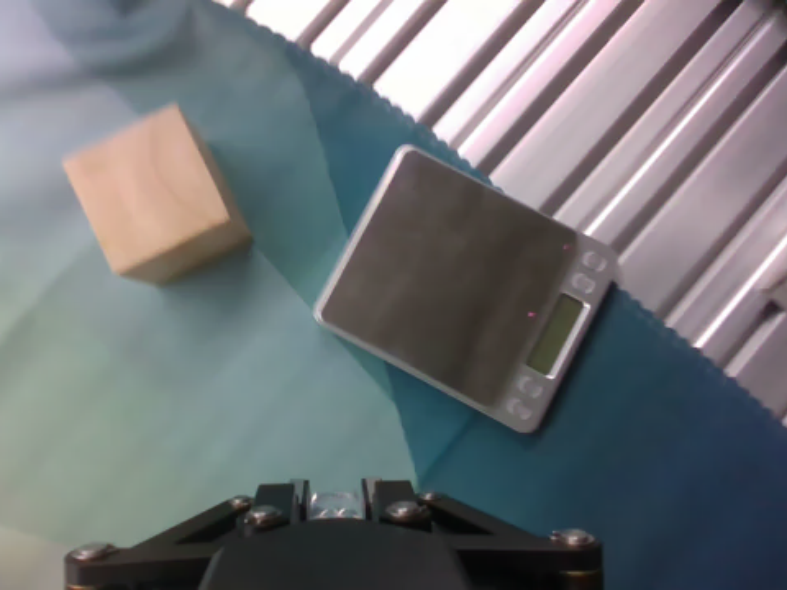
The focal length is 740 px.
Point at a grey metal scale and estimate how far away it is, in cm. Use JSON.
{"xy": [469, 287], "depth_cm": 37.4}
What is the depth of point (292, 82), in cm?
39.0
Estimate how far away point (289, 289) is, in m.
0.391
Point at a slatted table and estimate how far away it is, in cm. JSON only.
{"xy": [671, 133], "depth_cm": 39.4}
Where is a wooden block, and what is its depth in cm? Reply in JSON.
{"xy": [154, 194], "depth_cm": 34.0}
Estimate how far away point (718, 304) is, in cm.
38.6
